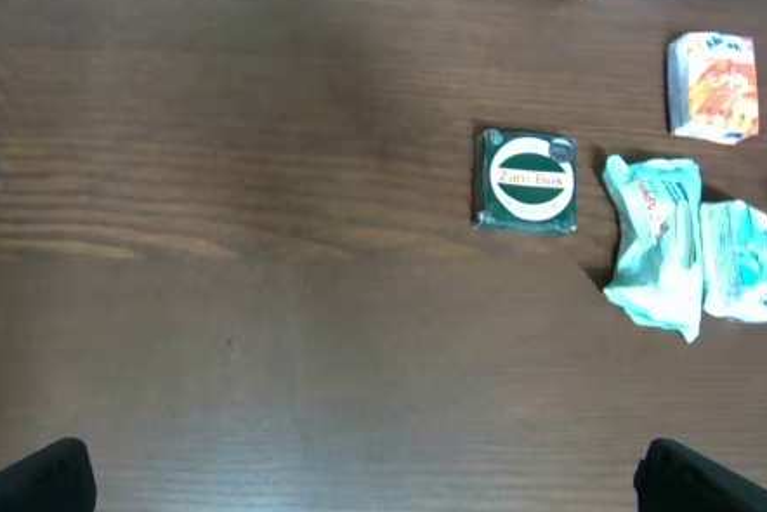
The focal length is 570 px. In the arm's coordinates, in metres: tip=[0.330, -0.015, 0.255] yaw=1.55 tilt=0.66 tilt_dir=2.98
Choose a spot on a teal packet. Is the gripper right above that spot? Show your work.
Teal packet: at (655, 188)
Where the gripper would land: (310, 408)
Error right in the picture ≈ 0.220 m
Error up in the picture ≈ 0.144 m
Picture right, in the arm's axes = (cos(yaw), sin(yaw)) = (cos(1.55), sin(1.55)) = (0.021, 1.000)
Picture up, in the arm's axes = (-sin(yaw), cos(yaw)) = (-1.000, 0.021)
Move = error right × picture right + error up × picture up = 0.220 × (0.021, 1.000) + 0.144 × (-1.000, 0.021) = (-0.139, 0.223) m
New position = tip + move = (0.330, -0.015) + (-0.139, 0.223) = (0.191, 0.208) m
Distance to move = √((-0.139)² + 0.223²) = 0.263 m
Lined up (within 0.02 m)? 0.263 ≥ 0.02, so no
